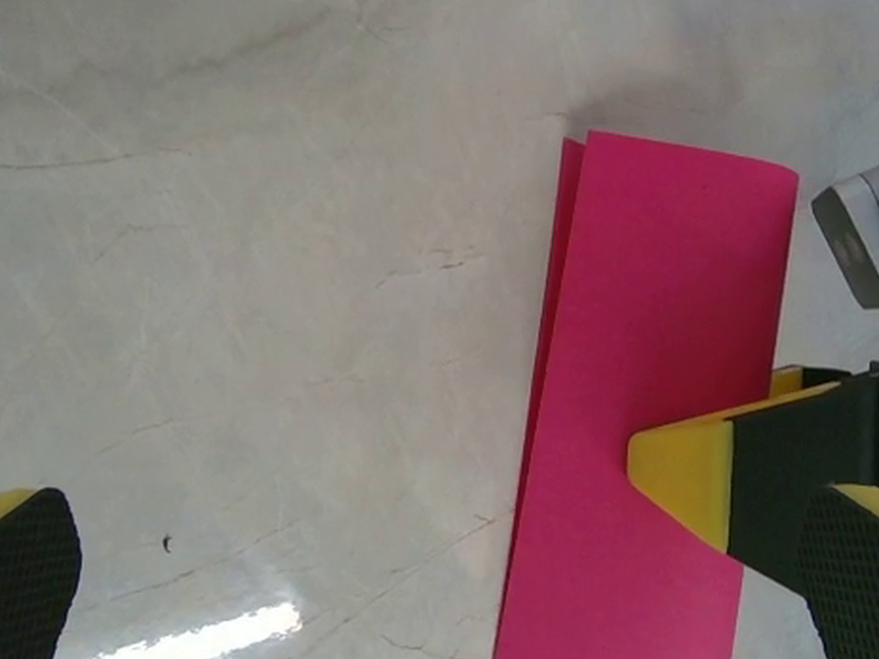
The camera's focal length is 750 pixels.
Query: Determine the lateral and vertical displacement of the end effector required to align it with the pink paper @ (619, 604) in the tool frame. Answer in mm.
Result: 60 mm to the right / 133 mm down.
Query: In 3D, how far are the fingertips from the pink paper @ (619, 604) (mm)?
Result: 173 mm.
